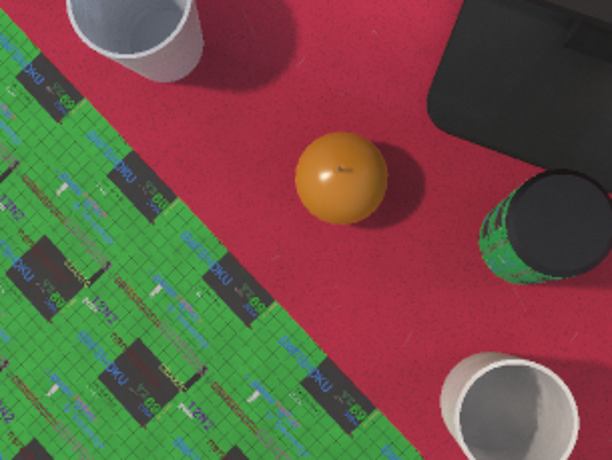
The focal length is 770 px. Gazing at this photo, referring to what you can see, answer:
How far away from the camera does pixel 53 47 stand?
625mm

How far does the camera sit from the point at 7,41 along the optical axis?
61.80 inches

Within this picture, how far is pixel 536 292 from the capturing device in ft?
1.881

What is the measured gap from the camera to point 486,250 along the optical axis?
54.8 centimetres

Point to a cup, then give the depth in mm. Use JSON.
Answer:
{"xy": [137, 7], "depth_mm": 602}

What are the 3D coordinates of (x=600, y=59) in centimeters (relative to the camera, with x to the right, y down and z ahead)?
(22.1, -12.7, 57.7)

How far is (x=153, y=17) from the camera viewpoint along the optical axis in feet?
2.024

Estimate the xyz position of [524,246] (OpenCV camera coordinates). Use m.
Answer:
(0.131, 0.010, 0.458)

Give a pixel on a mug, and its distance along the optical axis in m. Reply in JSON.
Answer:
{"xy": [512, 420], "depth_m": 0.561}

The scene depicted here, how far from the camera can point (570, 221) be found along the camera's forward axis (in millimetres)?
457

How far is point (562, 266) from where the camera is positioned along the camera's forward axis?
17.90 inches

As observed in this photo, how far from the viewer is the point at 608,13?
1.592ft
